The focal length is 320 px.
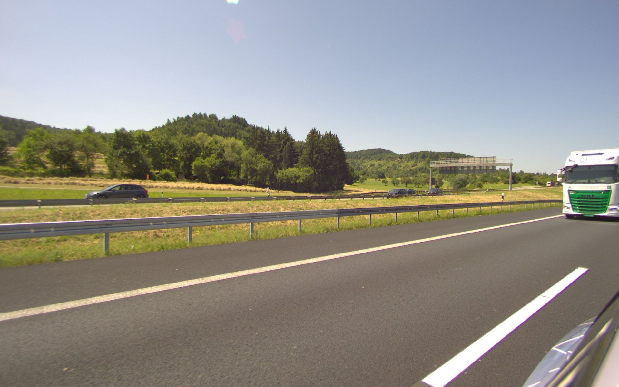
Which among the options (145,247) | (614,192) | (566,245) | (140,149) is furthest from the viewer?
(140,149)

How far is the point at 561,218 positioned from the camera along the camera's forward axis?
1779cm

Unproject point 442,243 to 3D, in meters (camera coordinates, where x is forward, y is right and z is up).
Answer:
(8.89, 3.80, -1.43)

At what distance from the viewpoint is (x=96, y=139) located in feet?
195

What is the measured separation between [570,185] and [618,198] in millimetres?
2055

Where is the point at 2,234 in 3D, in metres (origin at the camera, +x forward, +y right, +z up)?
(6.39, -6.04, -0.87)

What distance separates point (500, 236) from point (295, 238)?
21.8 ft

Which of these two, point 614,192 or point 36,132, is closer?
point 614,192

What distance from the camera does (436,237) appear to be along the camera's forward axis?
33.7 ft

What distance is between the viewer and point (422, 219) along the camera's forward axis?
16169mm

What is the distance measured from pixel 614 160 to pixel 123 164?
66936 mm

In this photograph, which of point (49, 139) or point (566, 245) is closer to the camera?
point (566, 245)

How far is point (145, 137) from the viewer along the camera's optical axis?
70.7 m

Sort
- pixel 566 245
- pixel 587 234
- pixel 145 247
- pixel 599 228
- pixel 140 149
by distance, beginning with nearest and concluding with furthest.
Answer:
pixel 145 247, pixel 566 245, pixel 587 234, pixel 599 228, pixel 140 149

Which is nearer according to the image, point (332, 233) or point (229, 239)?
point (229, 239)

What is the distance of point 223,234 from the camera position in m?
10.7

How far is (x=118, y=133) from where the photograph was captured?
62568 millimetres

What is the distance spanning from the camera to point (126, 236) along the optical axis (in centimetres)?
1019

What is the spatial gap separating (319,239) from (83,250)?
6.25m

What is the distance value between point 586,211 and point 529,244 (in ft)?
40.0

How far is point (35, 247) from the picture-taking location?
8402 millimetres

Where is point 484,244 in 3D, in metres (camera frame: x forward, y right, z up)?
(8.90, 4.99, -1.47)

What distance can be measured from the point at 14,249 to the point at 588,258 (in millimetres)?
13852
